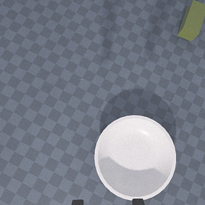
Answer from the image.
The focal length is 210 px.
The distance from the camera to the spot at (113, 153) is 21.2cm.
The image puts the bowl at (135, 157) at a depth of 21.3cm.
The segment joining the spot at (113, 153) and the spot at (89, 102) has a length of 5.8cm.
